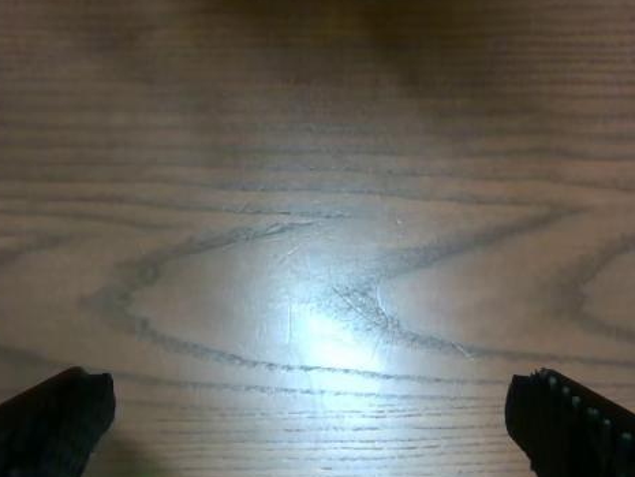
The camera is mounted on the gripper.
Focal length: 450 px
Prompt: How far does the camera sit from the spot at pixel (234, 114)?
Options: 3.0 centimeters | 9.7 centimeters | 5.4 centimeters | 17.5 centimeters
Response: 17.5 centimeters

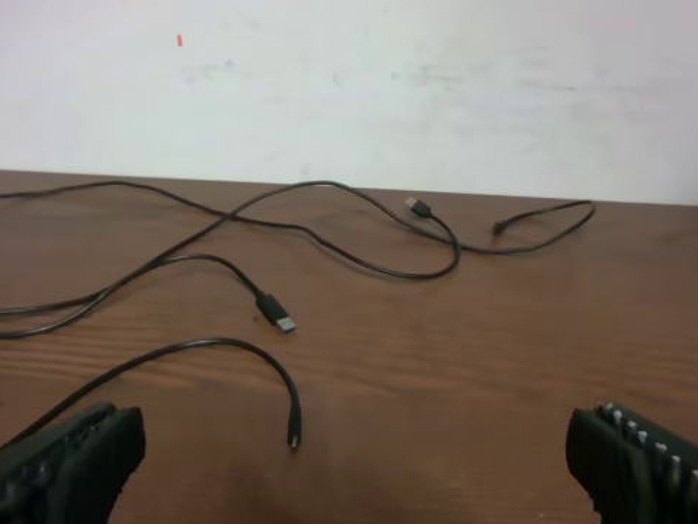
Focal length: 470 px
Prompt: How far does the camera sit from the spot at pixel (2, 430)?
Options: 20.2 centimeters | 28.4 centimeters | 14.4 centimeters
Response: 28.4 centimeters

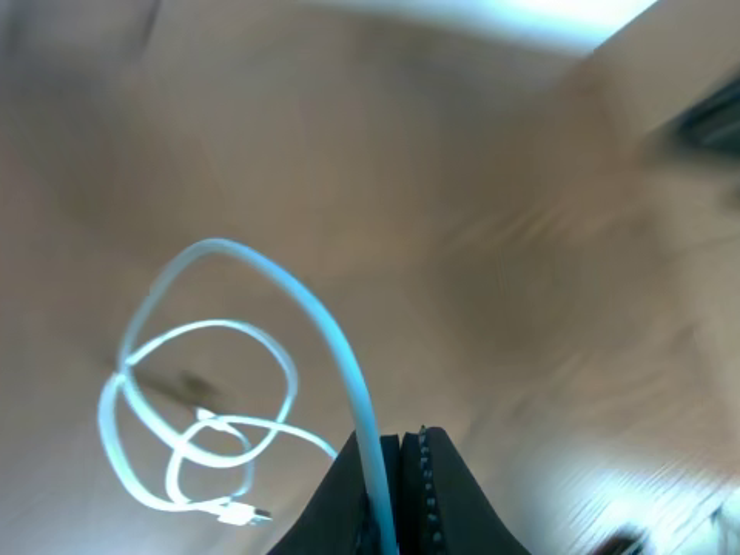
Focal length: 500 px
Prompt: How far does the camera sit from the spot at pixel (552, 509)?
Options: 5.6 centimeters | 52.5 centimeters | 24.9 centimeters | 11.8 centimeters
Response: 52.5 centimeters

